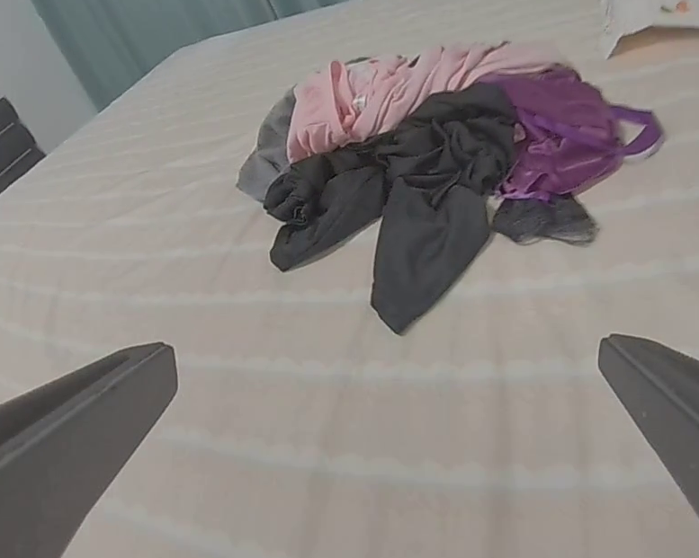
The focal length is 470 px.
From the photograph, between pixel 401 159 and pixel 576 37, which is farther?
pixel 576 37

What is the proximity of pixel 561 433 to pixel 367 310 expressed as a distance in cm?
19.5

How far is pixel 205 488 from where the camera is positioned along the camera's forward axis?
0.371 m

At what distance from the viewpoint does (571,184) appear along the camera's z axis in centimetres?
40.7

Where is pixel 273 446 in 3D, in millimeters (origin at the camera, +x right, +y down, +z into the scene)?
(-59, 133, 376)

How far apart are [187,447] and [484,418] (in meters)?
0.245

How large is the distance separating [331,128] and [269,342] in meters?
0.248

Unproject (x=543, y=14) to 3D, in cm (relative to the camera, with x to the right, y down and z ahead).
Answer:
(34.6, -44.3, 67.8)

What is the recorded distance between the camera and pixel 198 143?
84.8 centimetres

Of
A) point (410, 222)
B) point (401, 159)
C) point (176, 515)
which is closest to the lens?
point (176, 515)

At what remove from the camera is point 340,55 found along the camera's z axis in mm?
900

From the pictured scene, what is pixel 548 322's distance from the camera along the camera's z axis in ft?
1.137

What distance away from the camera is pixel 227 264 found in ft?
1.815

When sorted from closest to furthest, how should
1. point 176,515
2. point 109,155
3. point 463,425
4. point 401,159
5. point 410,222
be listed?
point 463,425 → point 176,515 → point 410,222 → point 401,159 → point 109,155

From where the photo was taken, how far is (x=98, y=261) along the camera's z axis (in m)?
0.677

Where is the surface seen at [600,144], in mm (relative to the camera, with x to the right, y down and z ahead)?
(246, -119, 404)

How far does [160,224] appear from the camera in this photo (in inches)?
26.90

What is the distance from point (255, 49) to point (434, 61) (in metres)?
0.874

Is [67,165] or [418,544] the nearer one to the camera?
[418,544]

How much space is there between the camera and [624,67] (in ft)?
1.618

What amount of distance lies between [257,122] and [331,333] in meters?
0.525

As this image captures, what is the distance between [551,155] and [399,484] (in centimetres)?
32.6

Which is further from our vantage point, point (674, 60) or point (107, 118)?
point (107, 118)
